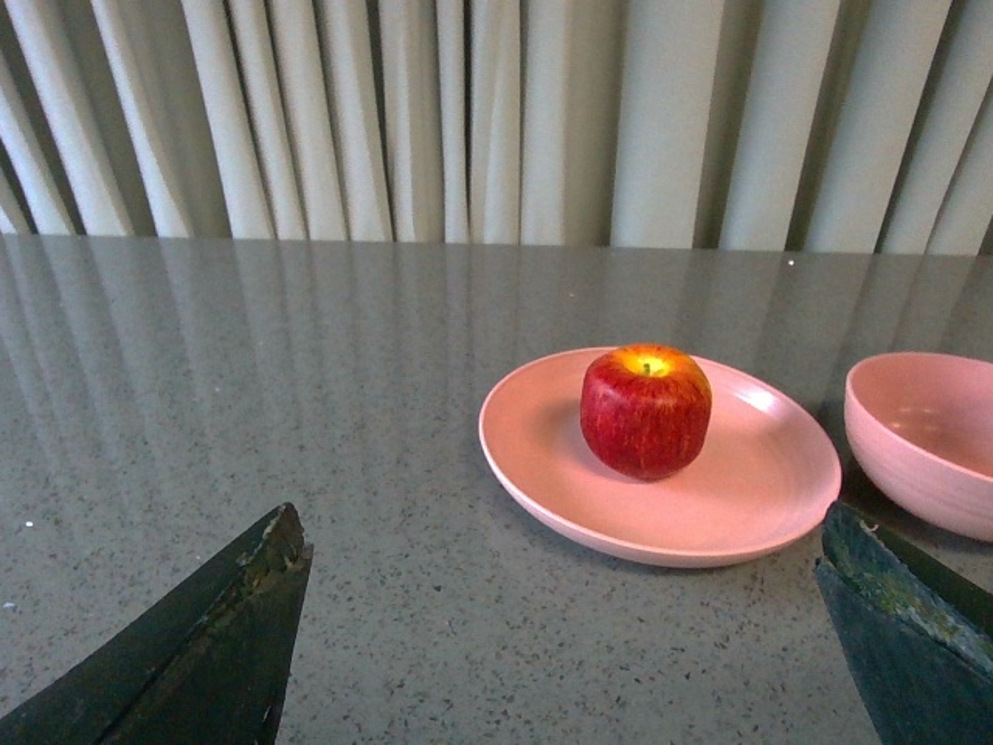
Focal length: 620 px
| the plate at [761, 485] sideways correction (centimetres; use signs: + is right) | 13.5 |
| the apple sideways correction (centimetres; count right as positive) | 6.5 |
| the bowl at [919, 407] sideways correction (centimetres; count right as positive) | 24.9 |
